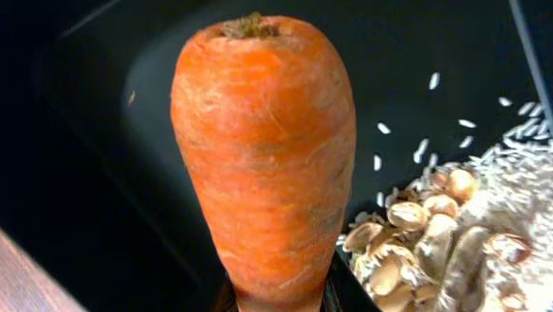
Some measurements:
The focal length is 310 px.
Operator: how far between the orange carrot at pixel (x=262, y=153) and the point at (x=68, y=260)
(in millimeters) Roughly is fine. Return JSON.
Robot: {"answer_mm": 89}
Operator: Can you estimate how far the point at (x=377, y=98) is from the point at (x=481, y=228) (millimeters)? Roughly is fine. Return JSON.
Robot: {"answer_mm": 72}
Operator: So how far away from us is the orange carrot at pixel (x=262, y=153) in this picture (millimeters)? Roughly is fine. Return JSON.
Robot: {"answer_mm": 52}
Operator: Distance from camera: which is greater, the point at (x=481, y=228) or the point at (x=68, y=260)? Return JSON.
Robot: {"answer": "point at (x=481, y=228)"}
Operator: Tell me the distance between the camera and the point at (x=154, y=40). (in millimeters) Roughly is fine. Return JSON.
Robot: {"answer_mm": 111}
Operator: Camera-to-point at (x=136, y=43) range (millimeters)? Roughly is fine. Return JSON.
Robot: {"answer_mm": 111}
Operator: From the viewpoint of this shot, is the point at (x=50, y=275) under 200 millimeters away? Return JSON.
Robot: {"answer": true}
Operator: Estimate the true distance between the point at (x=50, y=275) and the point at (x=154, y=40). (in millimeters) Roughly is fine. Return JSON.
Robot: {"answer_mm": 84}
